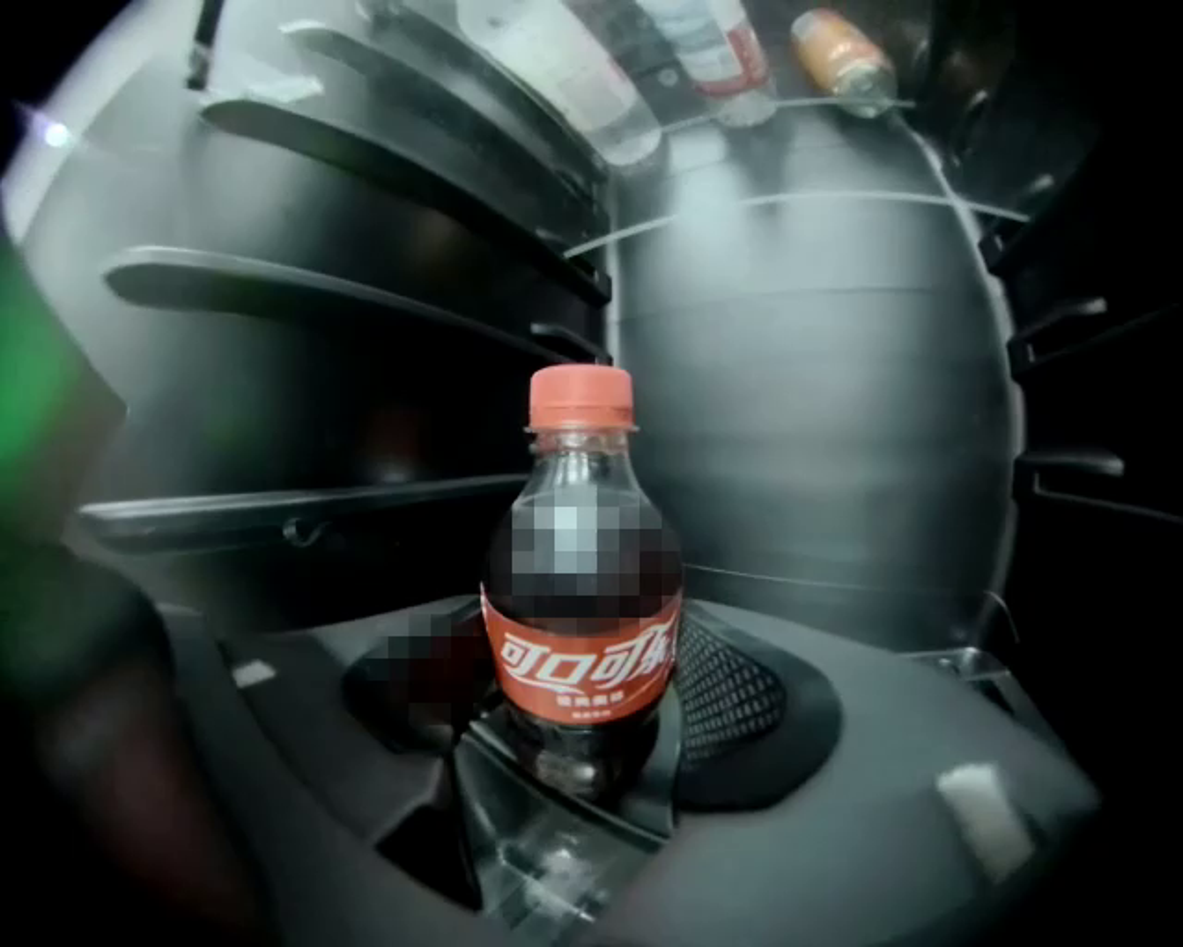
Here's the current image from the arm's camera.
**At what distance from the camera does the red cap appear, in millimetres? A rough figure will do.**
around 73 mm

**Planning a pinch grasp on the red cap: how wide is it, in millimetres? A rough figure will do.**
around 17 mm

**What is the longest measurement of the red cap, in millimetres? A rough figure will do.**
around 28 mm

